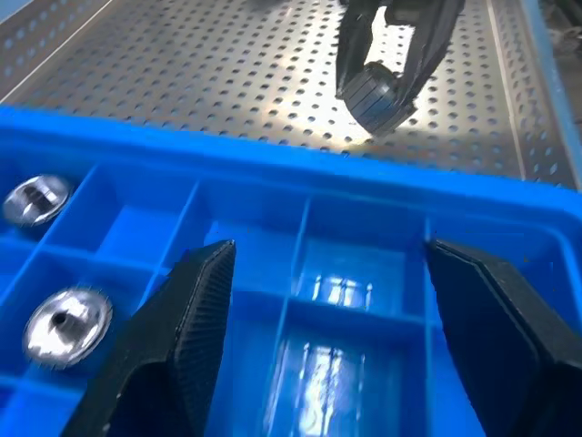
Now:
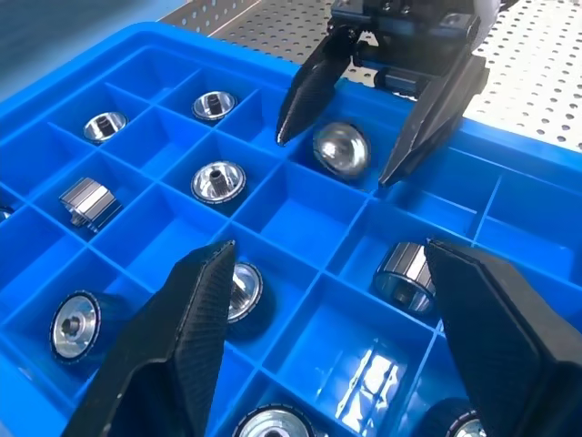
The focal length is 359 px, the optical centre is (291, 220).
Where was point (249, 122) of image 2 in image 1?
[99, 210]
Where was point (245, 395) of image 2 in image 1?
out of view
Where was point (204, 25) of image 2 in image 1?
[7, 76]
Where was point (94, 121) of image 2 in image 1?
out of view
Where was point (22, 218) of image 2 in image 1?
out of view
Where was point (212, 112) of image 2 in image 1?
[39, 209]
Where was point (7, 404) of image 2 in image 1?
out of view
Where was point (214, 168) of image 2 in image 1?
[60, 301]
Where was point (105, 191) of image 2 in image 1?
out of view
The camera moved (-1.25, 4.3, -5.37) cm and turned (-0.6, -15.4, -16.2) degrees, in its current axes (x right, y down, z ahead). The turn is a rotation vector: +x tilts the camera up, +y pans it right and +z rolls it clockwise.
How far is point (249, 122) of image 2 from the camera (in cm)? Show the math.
Same point in image 1: (99, 210)
Lens distortion: small
Corrected for the turn = (99, 210) rotated by (0.6, 15.4, 16.2) degrees = (218, 172)
Shift in y = 172 − 122 = 50 px
Pixels from centre = 172 − 220 = -48 px
Depth = (focal length × move down − pixels from centre × move ahead) / shift = (359 × 4.3 − (-48) × (-5.37)) / 50 = (1543.7 − 257.76) / 50 = 1285.94 / 50 = 25.7 cm
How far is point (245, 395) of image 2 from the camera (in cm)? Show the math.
Same point in image 1: out of view, so can't triangulate
Depth ≈ 14.9 cm
